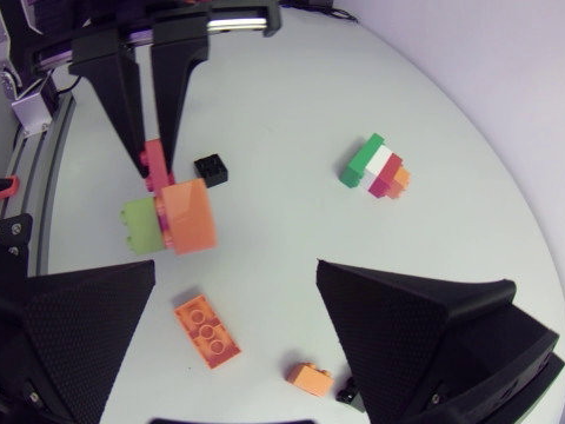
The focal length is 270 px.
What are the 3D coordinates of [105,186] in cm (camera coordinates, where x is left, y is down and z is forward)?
(21.9, -3.0, 28.1)

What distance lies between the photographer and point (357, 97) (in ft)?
1.539

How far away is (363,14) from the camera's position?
29.53 inches

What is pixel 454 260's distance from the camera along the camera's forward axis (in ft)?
1.026

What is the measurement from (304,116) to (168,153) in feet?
1.018

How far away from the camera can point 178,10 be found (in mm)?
101

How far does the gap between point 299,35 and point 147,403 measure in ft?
2.606

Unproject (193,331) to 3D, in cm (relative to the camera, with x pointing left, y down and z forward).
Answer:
(7.3, 10.4, 20.5)

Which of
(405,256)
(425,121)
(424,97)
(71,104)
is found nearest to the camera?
(405,256)

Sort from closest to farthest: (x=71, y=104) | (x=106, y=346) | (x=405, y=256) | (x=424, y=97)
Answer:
(x=106, y=346), (x=405, y=256), (x=71, y=104), (x=424, y=97)

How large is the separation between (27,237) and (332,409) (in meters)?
0.353

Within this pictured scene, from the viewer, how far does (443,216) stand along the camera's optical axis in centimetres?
34.9

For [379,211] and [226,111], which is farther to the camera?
[226,111]

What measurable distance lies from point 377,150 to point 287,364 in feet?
0.933

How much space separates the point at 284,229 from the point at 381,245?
0.120 metres

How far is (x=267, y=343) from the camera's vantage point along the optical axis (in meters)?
0.229

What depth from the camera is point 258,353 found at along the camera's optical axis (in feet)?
0.730

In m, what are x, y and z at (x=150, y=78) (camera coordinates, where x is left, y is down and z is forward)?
(0.240, -0.251, 0.411)

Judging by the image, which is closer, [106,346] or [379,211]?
[106,346]

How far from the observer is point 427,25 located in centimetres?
54.1

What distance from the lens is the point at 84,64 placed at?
0.093m

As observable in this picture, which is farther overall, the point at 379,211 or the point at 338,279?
the point at 379,211

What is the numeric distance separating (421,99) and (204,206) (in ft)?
2.010
